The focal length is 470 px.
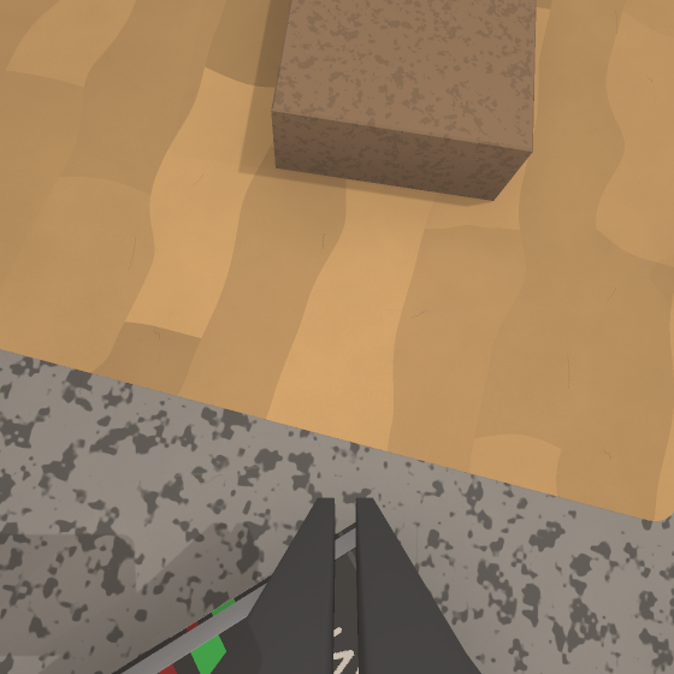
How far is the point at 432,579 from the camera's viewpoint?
176 millimetres

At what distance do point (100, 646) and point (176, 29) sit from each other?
255 millimetres

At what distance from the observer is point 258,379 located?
18.7 cm

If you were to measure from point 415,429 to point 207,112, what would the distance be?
0.16 meters

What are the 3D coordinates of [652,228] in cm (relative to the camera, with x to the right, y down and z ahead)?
(14.4, -5.0, 21.7)

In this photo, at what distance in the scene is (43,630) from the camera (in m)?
0.16

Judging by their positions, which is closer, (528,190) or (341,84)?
(341,84)

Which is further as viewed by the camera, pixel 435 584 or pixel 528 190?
pixel 528 190

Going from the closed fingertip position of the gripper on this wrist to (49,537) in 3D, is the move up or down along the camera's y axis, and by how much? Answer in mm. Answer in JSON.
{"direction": "down", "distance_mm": 30}

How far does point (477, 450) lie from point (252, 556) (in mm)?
94

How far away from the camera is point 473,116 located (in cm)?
17.7

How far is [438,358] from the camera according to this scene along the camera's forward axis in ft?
0.64

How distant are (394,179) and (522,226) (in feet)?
0.20

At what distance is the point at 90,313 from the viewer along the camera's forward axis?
0.19 m

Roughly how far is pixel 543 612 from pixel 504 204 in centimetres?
16.6

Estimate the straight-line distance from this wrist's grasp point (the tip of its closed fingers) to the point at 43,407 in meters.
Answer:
0.13

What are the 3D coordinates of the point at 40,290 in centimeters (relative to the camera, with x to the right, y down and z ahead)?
(-11.7, -1.8, 18.8)

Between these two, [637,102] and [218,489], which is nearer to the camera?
[218,489]

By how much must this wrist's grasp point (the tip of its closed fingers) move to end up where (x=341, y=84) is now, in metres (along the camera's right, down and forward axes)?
(0.000, -0.134, 0.069)

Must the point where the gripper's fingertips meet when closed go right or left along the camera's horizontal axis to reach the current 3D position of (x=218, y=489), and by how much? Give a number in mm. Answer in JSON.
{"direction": "left", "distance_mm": 46}

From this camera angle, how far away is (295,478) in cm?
18.0

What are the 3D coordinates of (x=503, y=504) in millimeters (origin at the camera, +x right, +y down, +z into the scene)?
(65, 65, 184)

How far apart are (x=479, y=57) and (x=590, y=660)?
0.754 ft

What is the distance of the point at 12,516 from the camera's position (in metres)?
0.17

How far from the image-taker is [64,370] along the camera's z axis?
182 millimetres
